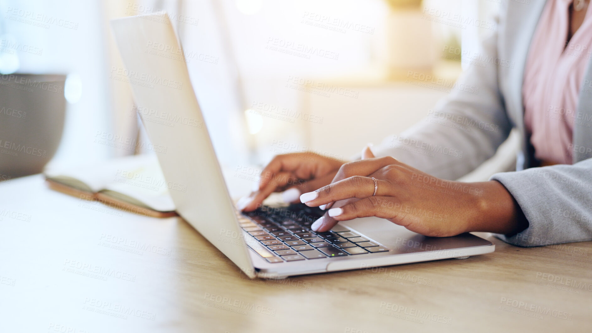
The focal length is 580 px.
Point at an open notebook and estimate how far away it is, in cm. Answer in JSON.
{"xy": [119, 184], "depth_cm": 72.4}
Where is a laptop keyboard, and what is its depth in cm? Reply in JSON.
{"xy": [300, 234], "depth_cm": 51.1}
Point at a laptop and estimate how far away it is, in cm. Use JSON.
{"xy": [209, 188], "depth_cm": 43.5}
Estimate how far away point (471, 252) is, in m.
0.47
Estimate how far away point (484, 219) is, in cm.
50.0
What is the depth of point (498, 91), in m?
0.81
